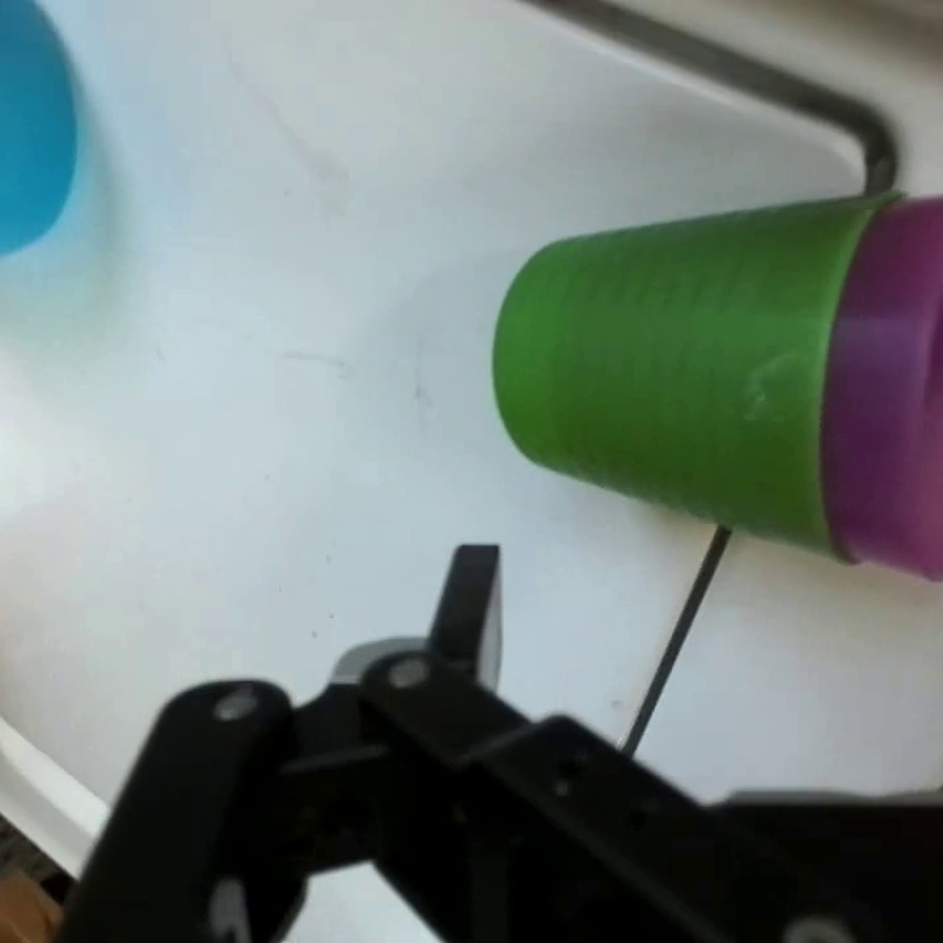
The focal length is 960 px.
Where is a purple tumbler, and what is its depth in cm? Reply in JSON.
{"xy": [921, 392], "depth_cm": 15.3}
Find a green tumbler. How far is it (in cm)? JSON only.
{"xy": [665, 372], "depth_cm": 18.1}
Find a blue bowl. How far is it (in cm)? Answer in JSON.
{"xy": [9, 132], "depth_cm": 30.6}
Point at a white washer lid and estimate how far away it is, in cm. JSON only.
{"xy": [252, 431], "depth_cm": 33.8}
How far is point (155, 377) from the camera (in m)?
0.35
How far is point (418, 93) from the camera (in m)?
0.26
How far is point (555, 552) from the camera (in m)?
0.29
